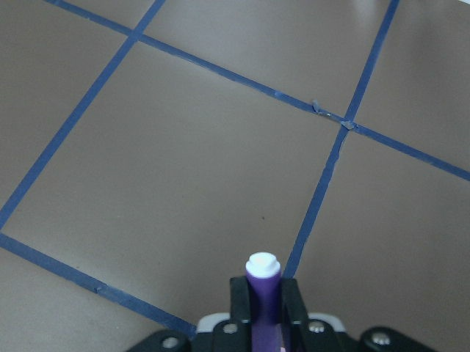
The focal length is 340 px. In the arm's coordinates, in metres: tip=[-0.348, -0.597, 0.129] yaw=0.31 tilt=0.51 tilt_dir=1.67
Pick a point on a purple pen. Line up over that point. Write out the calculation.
Purple pen: pixel (263, 296)
Going straight down, the gripper lands at: (236, 306)
Error right in the picture ≈ -0.005 m, after correcting for the viewing angle (in raw pixels, the point is right of the landing spot)
Error up in the picture ≈ 0.001 m
Picture right, in the arm's axes = (cos(yaw), sin(yaw)) = (cos(0.31), sin(0.31)) = (0.952, 0.305)
Picture up, in the arm's axes = (-sin(yaw), cos(yaw)) = (-0.305, 0.952)
Move = error right × picture right + error up × picture up = -0.005 × (0.952, 0.305) + 0.001 × (-0.305, 0.952) = (-0.005, -0.001) m
New position = tip + move = (-0.348, -0.597) + (-0.005, -0.001) = (-0.353, -0.598) m
Distance to move = √((-0.005)² + (-0.001)²) = 0.005 m
Already lined up (within 0.02 m)? 0.005 < 0.02, so yes
